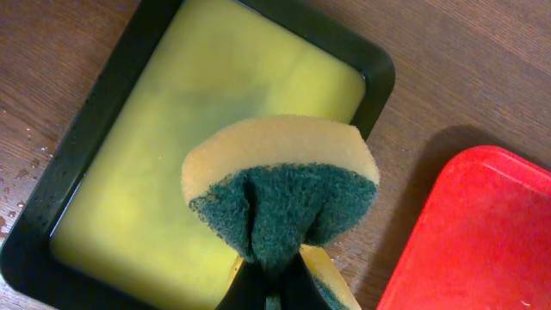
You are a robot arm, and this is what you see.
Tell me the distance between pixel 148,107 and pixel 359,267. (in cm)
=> 22.8 cm.
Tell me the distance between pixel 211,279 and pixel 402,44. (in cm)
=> 26.6 cm.
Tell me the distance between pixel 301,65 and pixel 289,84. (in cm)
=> 2.0 cm.
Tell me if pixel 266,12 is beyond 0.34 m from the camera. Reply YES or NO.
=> NO.
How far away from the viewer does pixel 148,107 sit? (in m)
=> 0.228 m.
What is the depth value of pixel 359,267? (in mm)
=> 249 mm.
